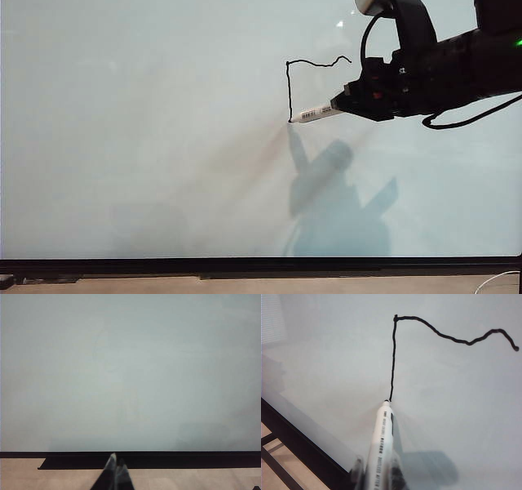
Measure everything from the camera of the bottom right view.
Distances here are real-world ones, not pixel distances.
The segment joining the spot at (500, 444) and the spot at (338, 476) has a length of 264 mm.
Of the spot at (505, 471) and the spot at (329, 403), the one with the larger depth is the spot at (329, 403).
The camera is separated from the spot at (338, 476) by 309 mm.
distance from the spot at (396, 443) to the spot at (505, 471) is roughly 105 mm
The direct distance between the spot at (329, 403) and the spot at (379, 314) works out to 158 mm.
